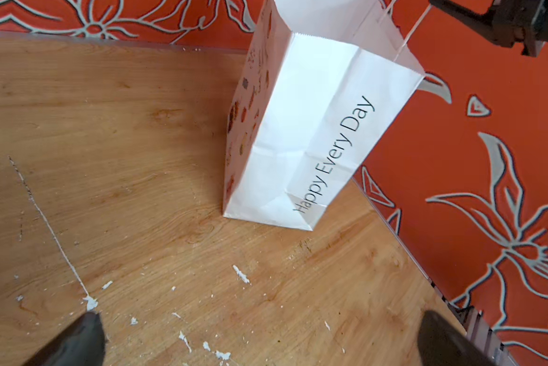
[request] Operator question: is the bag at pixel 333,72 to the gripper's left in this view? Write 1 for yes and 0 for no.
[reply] 0
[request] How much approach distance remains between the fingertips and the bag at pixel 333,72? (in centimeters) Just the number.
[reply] 24.2
